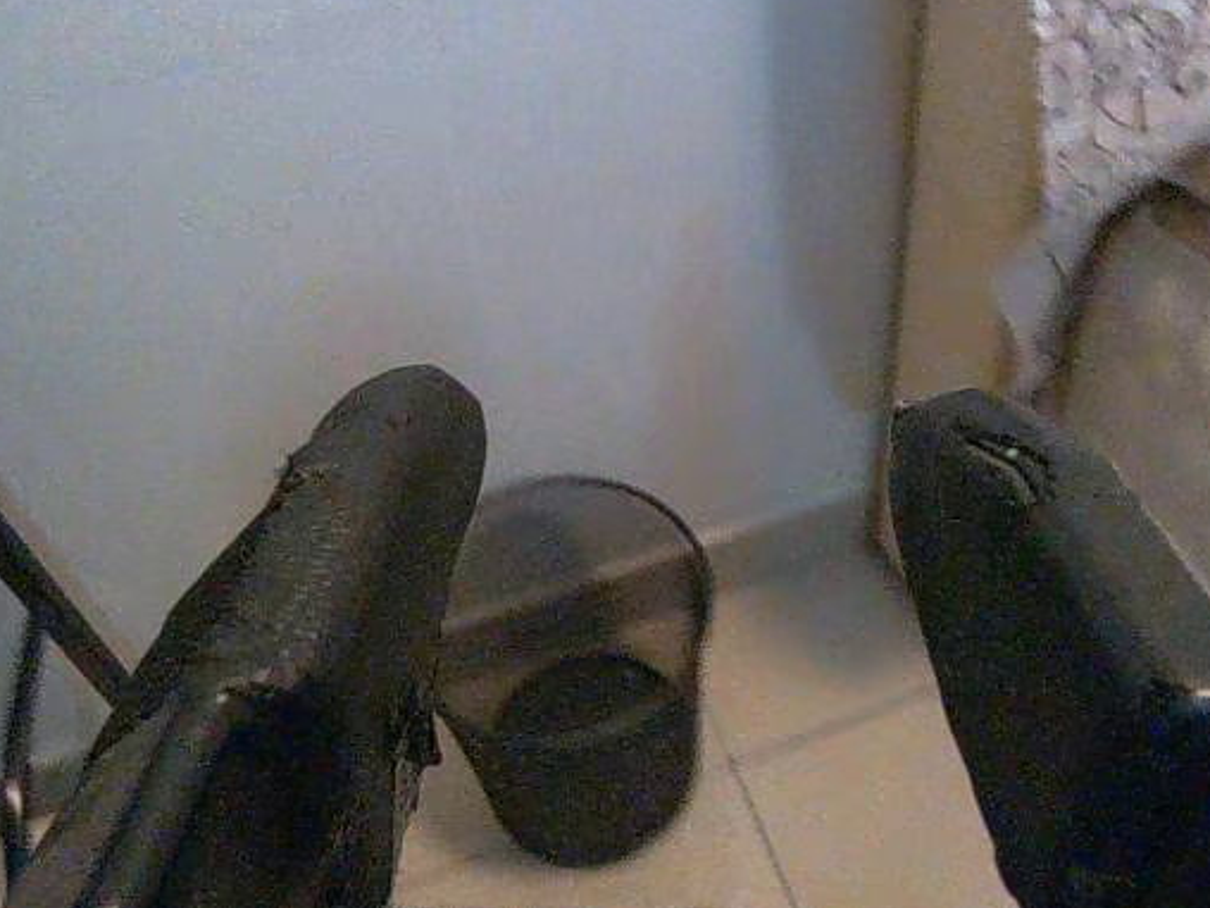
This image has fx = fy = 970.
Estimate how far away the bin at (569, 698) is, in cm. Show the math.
Actual size ≈ 33.0 cm
Edges: (556, 864), (588, 477)
Size in pixels = √((588 − 556)² + (864 − 477)²) = 388 px
Distance = focal length × actual size ÷ size in pixels = 970 × 33.0 ÷ 388 = 82.5 cm
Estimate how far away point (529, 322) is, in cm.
77.9
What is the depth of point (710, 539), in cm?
99.0
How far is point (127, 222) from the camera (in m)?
0.64
